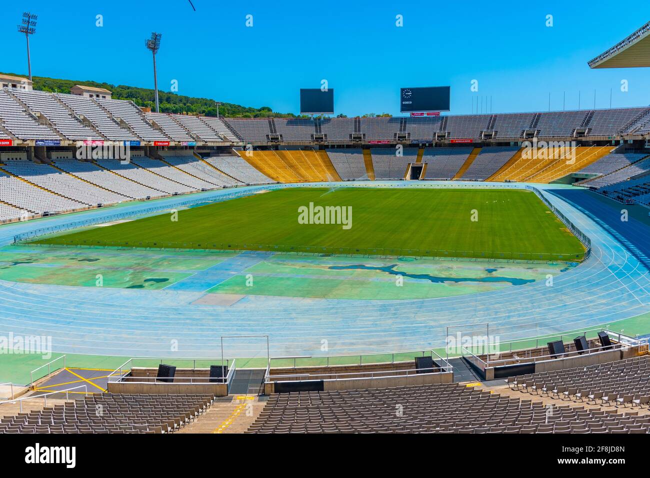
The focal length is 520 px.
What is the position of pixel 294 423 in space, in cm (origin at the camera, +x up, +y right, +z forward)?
(-361, -59, 1012)

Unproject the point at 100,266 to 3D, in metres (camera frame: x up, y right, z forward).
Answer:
(-1.76, -14.07, 32.47)

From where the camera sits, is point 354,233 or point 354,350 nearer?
point 354,350

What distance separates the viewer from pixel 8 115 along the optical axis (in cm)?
6391

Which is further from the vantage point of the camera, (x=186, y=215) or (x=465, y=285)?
(x=186, y=215)

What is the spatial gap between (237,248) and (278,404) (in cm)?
2487

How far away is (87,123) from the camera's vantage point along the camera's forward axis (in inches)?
2953

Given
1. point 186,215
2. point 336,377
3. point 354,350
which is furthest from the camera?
point 186,215

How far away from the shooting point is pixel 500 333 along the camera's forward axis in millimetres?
20391

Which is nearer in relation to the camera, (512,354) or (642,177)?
(512,354)

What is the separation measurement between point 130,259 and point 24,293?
8.49m

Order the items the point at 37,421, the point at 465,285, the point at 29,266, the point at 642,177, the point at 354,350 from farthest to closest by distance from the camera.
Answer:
the point at 642,177 → the point at 29,266 → the point at 465,285 → the point at 354,350 → the point at 37,421

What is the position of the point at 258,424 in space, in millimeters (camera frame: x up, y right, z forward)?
(-3940, -1418, 10992)

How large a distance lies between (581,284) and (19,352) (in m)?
25.8

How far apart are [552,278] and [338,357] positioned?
15.5 m

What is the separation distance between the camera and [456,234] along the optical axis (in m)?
42.1

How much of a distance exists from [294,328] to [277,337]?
3.82ft

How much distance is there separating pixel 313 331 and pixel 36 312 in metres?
13.0

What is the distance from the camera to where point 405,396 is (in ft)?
44.3

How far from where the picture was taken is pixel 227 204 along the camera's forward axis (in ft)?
213

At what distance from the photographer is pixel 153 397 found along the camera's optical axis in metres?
14.1

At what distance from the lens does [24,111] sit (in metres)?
67.4

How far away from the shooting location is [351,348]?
19359mm
